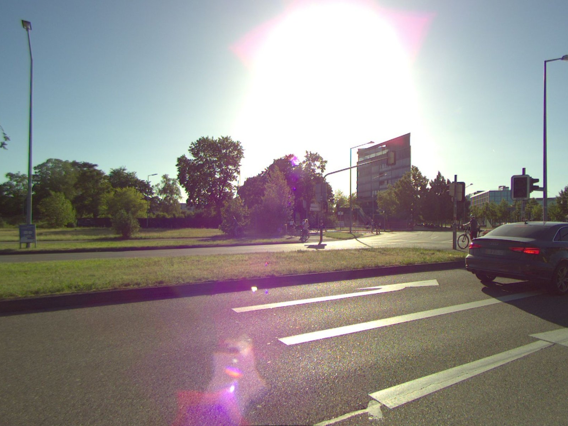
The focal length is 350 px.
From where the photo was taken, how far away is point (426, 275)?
852cm

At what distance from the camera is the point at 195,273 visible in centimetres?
725

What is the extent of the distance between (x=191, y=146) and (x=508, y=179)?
68789 mm

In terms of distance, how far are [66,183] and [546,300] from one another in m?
89.1

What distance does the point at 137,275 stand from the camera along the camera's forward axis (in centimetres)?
691

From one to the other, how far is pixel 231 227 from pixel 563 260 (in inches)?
1018

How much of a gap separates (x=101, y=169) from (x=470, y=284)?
277ft

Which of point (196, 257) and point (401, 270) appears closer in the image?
point (401, 270)

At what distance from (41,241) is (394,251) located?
20131 mm

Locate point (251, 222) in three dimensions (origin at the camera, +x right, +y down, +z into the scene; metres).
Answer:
(-3.37, 0.90, 36.05)

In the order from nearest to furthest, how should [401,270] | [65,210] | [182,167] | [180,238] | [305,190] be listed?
[401,270]
[180,238]
[65,210]
[305,190]
[182,167]

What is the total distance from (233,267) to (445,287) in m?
4.63

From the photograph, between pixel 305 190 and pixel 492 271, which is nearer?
pixel 492 271

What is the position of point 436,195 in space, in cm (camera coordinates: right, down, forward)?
(3380, -372, 7778)

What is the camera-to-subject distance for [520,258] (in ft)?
21.4

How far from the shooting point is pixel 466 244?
7338 mm

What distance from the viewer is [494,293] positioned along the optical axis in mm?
6645

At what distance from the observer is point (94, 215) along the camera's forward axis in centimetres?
7757

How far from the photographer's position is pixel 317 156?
71.8 metres

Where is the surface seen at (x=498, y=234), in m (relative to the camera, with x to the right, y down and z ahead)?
(4.26, 0.41, 6.93)

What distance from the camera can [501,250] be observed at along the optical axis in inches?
268

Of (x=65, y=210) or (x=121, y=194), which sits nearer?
(x=65, y=210)

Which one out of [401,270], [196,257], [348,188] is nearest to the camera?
[401,270]
